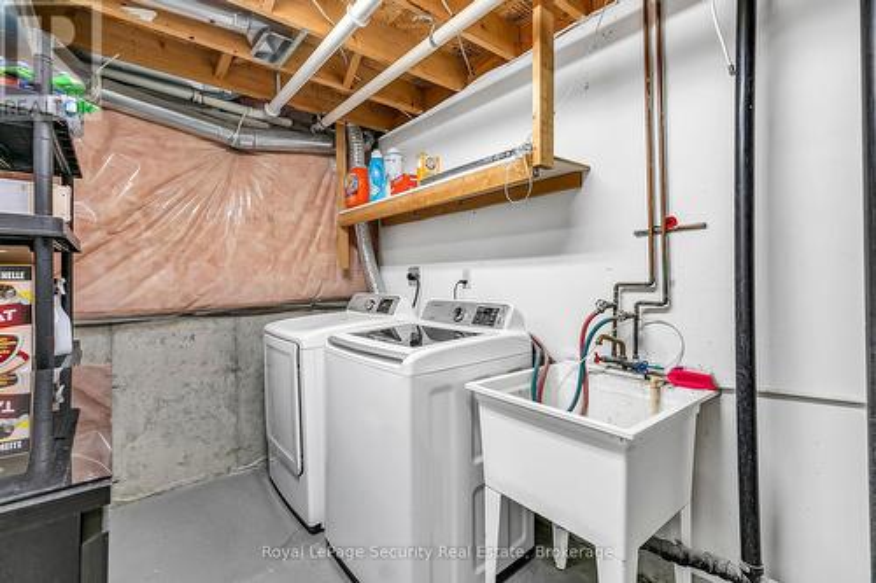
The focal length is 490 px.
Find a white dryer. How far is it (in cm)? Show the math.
Pixel: (309, 398)
Endpoints: (284, 499), (356, 295)
Span in pixels = √((356 − 284)² + (499 − 295)²) = 216 px
True span ≈ 110.5 cm
Distance = focal length × true span ÷ span in pixels = 490 × 110.5 ÷ 216 = 250.7 cm
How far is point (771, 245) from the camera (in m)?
1.715
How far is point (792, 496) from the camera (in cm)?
169.7
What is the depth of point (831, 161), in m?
1.601
